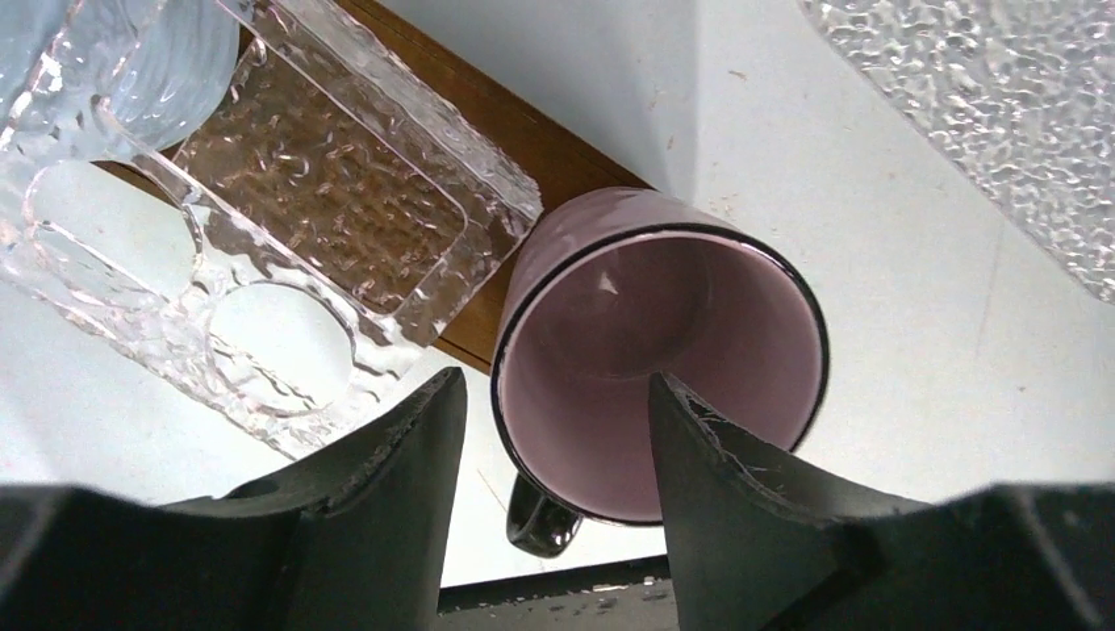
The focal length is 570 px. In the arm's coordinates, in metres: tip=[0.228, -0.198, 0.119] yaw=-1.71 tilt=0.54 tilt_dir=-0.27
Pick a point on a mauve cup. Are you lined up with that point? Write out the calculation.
Mauve cup: pixel (648, 295)
Where the gripper would land: (539, 278)
Offset right in the picture ≈ 0.042 m
Offset up in the picture ≈ 0.001 m
Picture right, in the arm's axes = (cos(yaw), sin(yaw)) = (cos(-1.71), sin(-1.71)) = (-0.139, -0.990)
Picture up, in the arm's axes = (-sin(yaw), cos(yaw)) = (0.990, -0.139)
Move = offset right × picture right + offset up × picture up = 0.042 × (-0.139, -0.990) + 0.001 × (0.990, -0.139) = (-0.005, -0.042) m
New position = tip + move = (0.228, -0.198) + (-0.005, -0.042) = (0.223, -0.240) m
Distance to move = √((-0.005)² + (-0.042)²) = 0.042 m
Lined up (within 0.02 m)? 0.042 ≥ 0.02, so no
